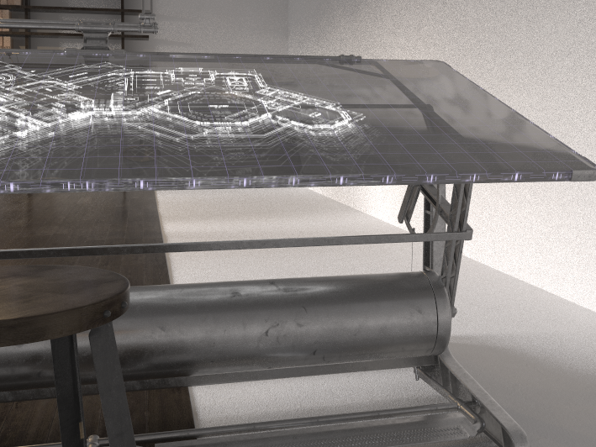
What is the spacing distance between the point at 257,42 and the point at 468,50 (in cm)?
504

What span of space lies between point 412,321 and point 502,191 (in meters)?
1.98

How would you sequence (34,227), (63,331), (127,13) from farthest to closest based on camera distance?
(127,13) → (34,227) → (63,331)

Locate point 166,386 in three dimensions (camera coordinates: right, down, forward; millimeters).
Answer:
(-314, 388, 1862)

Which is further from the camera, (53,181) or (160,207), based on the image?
(160,207)

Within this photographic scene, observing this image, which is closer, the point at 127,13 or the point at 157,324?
the point at 157,324

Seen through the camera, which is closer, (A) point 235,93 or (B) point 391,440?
(B) point 391,440

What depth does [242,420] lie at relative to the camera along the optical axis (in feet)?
6.14

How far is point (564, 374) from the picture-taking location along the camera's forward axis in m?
2.15

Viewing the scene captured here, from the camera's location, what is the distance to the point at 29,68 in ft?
6.26

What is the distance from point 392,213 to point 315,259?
1.35 m

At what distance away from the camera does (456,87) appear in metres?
2.02

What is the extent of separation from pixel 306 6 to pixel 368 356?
633cm

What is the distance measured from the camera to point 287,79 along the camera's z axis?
6.50 ft

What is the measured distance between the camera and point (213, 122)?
1622mm

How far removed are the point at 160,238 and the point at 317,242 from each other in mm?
3062

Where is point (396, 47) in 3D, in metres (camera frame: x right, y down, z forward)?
(0.66, -1.18, 4.87)

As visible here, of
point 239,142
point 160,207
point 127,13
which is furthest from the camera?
point 127,13

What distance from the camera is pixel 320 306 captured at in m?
1.66

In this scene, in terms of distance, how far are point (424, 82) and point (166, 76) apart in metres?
0.70

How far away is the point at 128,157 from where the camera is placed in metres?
1.41

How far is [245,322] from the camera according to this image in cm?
162

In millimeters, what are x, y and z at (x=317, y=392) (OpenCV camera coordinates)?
(53, 449, 2045)
